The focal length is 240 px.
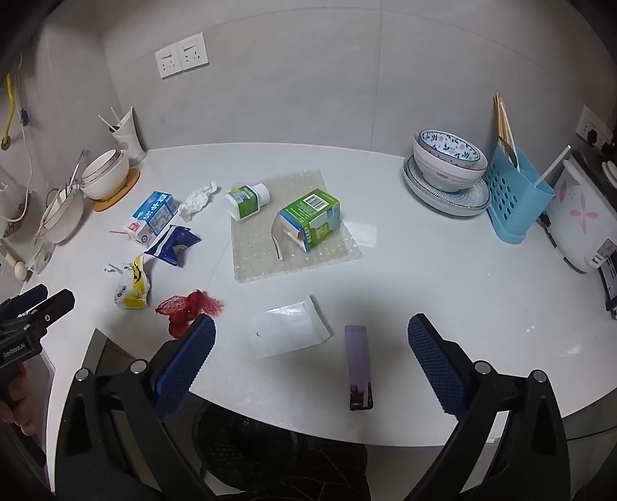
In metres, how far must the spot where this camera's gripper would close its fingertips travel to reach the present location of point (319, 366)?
0.15

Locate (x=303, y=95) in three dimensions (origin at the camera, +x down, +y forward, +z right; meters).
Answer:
(-0.335, 0.432, -0.023)

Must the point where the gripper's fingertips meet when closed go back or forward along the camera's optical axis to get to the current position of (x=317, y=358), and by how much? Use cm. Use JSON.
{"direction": "forward", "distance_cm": 12.8}

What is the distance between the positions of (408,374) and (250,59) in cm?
62.5

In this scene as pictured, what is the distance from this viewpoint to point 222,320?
0.944ft

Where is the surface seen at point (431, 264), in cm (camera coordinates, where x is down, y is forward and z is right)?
(2.0, 32.5, 17.6)

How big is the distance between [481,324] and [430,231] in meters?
0.17

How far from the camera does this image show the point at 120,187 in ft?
1.62

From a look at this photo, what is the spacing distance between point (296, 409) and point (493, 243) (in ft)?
1.36

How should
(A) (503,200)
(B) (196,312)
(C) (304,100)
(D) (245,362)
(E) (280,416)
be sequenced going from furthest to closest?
(C) (304,100), (A) (503,200), (B) (196,312), (D) (245,362), (E) (280,416)

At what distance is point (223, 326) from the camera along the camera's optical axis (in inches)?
11.12

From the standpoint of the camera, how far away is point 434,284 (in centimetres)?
30.5

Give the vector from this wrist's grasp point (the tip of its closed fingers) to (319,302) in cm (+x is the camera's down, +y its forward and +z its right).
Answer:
(2.9, 17.0, 0.6)

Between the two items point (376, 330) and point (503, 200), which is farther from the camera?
point (503, 200)

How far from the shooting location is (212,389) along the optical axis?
23.3cm

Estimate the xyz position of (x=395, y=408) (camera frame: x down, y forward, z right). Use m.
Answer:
(0.177, 0.214, 0.092)

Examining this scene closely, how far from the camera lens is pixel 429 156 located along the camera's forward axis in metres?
0.34

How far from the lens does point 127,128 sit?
1.626 ft

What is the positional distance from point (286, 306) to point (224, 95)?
0.51m

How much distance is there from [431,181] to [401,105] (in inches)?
6.90

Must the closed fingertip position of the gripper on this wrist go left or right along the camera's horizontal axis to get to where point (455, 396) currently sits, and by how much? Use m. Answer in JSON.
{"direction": "right", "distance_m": 0.047}

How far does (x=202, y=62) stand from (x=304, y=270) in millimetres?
535

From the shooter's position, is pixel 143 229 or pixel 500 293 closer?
pixel 500 293

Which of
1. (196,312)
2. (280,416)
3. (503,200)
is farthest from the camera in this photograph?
(503,200)

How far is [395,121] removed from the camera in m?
0.43

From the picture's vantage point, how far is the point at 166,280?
325mm

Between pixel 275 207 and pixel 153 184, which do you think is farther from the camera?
pixel 153 184
